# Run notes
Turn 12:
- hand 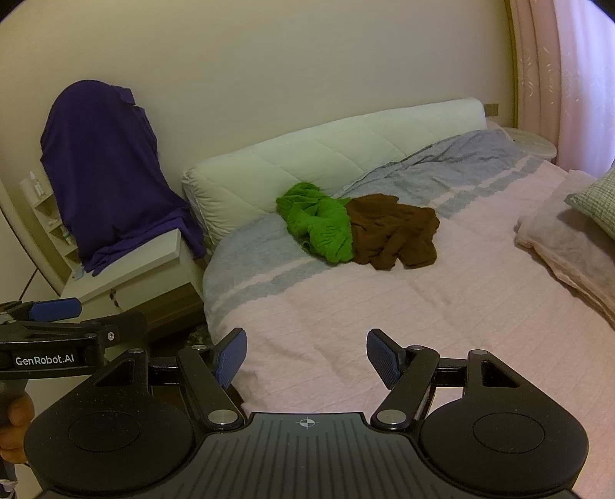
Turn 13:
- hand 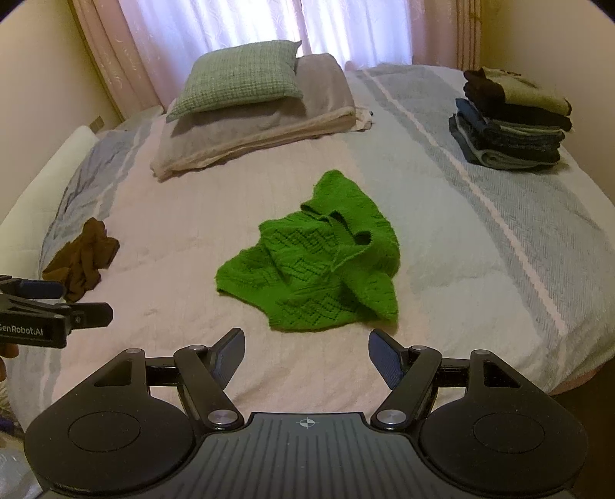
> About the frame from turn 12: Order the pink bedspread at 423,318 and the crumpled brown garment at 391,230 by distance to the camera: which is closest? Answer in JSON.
{"result": "pink bedspread"}
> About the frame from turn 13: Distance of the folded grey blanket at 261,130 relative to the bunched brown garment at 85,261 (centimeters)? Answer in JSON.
{"result_cm": 63.4}
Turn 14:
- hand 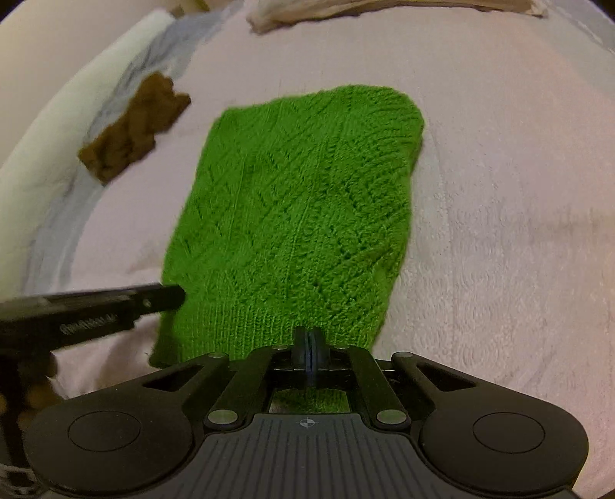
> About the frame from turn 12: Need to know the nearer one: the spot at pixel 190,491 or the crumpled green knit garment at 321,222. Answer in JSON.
{"result": "spot at pixel 190,491"}
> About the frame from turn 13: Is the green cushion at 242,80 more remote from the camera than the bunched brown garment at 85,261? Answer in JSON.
{"result": true}
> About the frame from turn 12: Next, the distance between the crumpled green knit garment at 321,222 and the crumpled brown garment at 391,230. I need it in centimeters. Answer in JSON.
{"result_cm": 19.5}
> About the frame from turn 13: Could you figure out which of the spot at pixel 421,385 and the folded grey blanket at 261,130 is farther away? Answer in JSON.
{"result": "folded grey blanket at 261,130"}
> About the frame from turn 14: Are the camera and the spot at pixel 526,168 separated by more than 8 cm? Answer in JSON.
{"result": true}
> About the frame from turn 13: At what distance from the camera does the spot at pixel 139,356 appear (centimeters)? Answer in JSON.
{"result_cm": 7.7}
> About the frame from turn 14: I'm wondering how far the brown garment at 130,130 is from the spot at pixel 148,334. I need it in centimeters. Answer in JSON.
{"result_cm": 41.3}
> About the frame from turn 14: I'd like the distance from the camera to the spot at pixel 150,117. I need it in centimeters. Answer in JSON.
{"result_cm": 44.3}
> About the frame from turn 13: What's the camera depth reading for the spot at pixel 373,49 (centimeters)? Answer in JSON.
{"result_cm": 154.8}
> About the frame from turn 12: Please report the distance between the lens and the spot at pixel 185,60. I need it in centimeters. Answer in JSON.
{"result_cm": 69.8}
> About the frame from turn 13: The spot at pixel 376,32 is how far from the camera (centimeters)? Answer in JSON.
{"result_cm": 144.8}
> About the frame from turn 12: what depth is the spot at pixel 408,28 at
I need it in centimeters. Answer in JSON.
{"result_cm": 88.1}
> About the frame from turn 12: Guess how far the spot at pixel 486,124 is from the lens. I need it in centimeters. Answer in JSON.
{"result_cm": 120.3}
